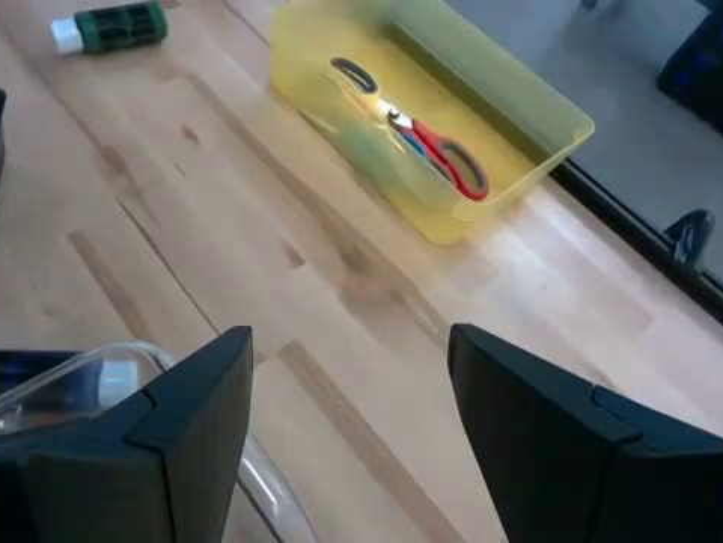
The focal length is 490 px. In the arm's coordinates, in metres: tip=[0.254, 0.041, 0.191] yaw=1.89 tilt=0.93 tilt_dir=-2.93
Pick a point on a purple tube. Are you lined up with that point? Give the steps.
Purple tube: at (18, 376)
Spot straight below the gripper: (283, 494)
Offset right in the picture ≈ -0.147 m
Offset up in the picture ≈ 0.049 m
Picture right, in the arm's axes = (cos(yaw), sin(yaw)) = (cos(1.89), sin(1.89)) = (-0.314, 0.949)
Picture up, in the arm's axes = (-sin(yaw), cos(yaw)) = (-0.949, -0.314)
Move = offset right * picture right + offset up * picture up = -0.147 * (-0.314, 0.949) + 0.049 * (-0.949, -0.314) = (0.000, -0.155) m
New position = tip + move = (0.254, 0.041) + (0.000, -0.155) = (0.254, -0.114) m
Length of the move = sqrt(0.000^2 + (-0.155)^2) = 0.155 m
Lined up (within 0.02 m)? 0.155 >= 0.02, so no
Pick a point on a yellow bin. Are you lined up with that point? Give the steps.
Yellow bin: at (440, 122)
Spot straight below the gripper: (283, 494)
Offset right in the picture ≈ 0.146 m
Offset up in the picture ≈ 0.347 m
Picture right, in the arm's axes = (cos(yaw), sin(yaw)) = (cos(1.89), sin(1.89)) = (-0.314, 0.949)
Picture up, in the arm's axes = (-sin(yaw), cos(yaw)) = (-0.949, -0.314)
Move = offset right * picture right + offset up * picture up = 0.146 * (-0.314, 0.949) + 0.347 * (-0.949, -0.314) = (-0.375, 0.030) m
New position = tip + move = (0.254, 0.041) + (-0.375, 0.030) = (-0.121, 0.071) m
Length of the move = sqrt((-0.375)^2 + 0.030^2) = 0.376 m
Lined up (within 0.02 m)? 0.376 >= 0.02, so no
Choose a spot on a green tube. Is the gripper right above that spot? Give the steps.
Green tube: at (115, 24)
Spot straight below the gripper: (283, 494)
Offset right in the picture ≈ -0.166 m
Offset up in the picture ≈ 0.371 m
Picture right, in the arm's axes = (cos(yaw), sin(yaw)) = (cos(1.89), sin(1.89)) = (-0.314, 0.949)
Picture up, in the arm's axes = (-sin(yaw), cos(yaw)) = (-0.949, -0.314)
Move = offset right * picture right + offset up * picture up = -0.166 * (-0.314, 0.949) + 0.371 * (-0.949, -0.314) = (-0.300, -0.274) m
New position = tip + move = (0.254, 0.041) + (-0.300, -0.274) = (-0.046, -0.233) m
Length of the move = sqrt((-0.300)^2 + (-0.274)^2) = 0.406 m
Lined up (within 0.02 m)? 0.406 >= 0.02, so no
